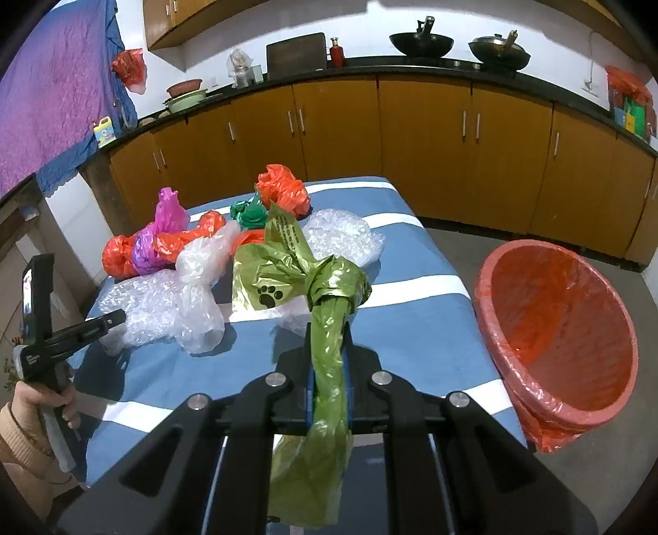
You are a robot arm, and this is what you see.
Prompt: What distance is the point at (465, 137) from the camera at? (in centimetres) Leave out the unit.
Response: 80.1

Prompt: What distance is the point at (481, 314) from the camera at? (in centimetres) Leave out the unit.
Response: 21.1

Prompt: What distance is the point at (175, 137) from the camera at? (in centimetres) Leave out the unit.
Response: 114.3

Prompt: What distance is the point at (242, 119) from the camera at? (in centimetres) Leave out the unit.
Response: 108.3

Prompt: What distance is the point at (218, 193) from the camera at? (in centimetres) Leave out the unit.
Response: 149.1

Prompt: What distance is the point at (202, 153) from the camera at? (in centimetres) Leave out the unit.
Response: 130.9

Prompt: Can you tell how far the point at (353, 448) is from the camera? (in centimetres) Leave out the unit.
Response: 14.4

Prompt: Let me check the distance from the point at (242, 119) to the point at (202, 153). (in centimetres) Leave out the unit.
Response: 40.9

